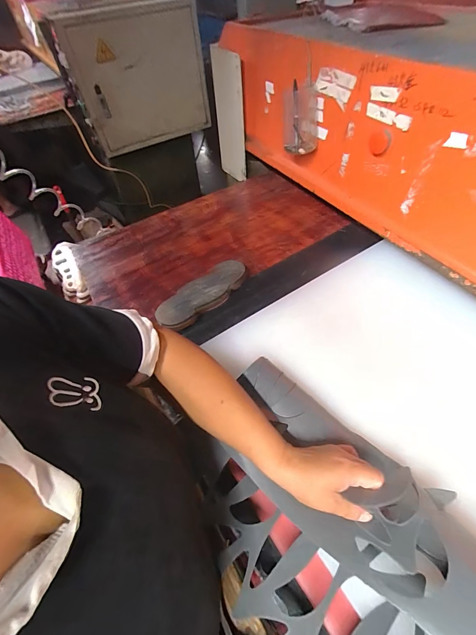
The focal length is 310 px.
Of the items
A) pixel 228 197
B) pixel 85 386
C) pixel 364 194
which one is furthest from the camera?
pixel 228 197

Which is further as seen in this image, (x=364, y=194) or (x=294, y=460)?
(x=364, y=194)

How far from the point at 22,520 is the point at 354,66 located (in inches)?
29.65

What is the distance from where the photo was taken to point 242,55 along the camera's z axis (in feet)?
2.696

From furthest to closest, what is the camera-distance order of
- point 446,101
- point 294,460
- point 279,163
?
point 279,163 → point 446,101 → point 294,460

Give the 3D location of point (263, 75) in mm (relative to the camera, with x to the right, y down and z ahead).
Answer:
(65, -605, 780)

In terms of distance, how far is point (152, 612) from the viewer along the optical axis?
18.7 centimetres

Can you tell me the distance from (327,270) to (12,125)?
2137mm

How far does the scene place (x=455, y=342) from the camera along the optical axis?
19.47 inches

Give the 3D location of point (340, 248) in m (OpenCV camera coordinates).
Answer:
(0.234, -0.157, 0.698)

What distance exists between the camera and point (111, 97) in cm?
141.6

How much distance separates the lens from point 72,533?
0.174 m

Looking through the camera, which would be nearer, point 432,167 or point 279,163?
point 432,167

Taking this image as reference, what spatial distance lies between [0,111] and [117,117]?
34.99 inches

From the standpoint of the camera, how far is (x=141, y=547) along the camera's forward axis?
0.671 ft

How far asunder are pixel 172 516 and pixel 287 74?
0.850 metres

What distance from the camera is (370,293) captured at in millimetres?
580

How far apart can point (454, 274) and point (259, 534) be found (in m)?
0.508

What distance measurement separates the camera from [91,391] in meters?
0.250

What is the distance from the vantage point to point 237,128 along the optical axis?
965mm

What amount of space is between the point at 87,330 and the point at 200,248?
1.731 feet

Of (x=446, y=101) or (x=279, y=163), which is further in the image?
(x=279, y=163)

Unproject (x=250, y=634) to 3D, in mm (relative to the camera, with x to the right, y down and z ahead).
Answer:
(13, 332, 314)
